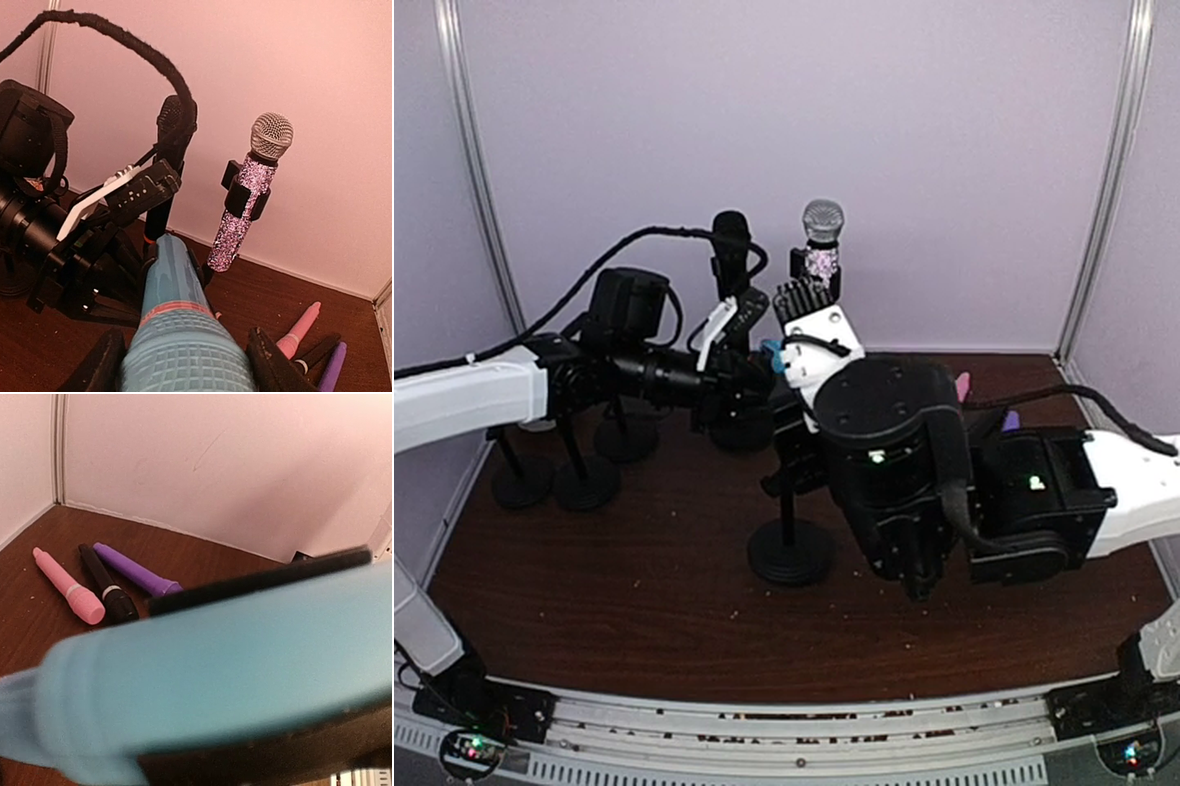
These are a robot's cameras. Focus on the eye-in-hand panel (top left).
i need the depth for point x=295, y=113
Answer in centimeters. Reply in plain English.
Point x=295, y=113 lies at roughly 59.1 cm from the camera.
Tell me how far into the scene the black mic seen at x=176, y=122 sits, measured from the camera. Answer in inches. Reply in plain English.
From the viewpoint of this photo, the black mic seen at x=176, y=122 is 12.2 in away.
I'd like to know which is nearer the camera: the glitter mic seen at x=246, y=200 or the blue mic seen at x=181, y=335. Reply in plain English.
Comparing the glitter mic seen at x=246, y=200 with the blue mic seen at x=181, y=335, the nearer to the camera is the blue mic.
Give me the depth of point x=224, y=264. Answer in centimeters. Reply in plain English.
Relative to the camera, point x=224, y=264 sits at a depth of 39.8 cm.
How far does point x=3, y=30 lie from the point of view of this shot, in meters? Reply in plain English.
The camera is separated from point x=3, y=30 by 0.477 m.
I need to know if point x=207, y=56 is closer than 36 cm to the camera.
no
